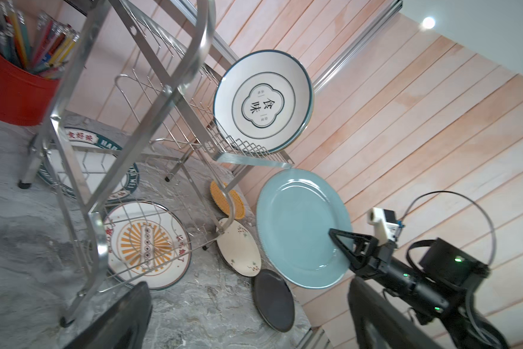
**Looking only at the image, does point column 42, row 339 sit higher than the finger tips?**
No.

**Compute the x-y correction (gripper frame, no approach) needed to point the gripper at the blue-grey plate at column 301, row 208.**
The sideways and vertical offset from the gripper's axis to the blue-grey plate at column 301, row 208 is 11.6 cm right and 16.1 cm down.

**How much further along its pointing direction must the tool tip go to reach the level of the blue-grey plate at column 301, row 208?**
The gripper's remaining advance to be level with the blue-grey plate at column 301, row 208 is 28.9 cm.

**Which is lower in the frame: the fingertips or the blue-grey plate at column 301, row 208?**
In the frame, the fingertips appear lower than the blue-grey plate at column 301, row 208.

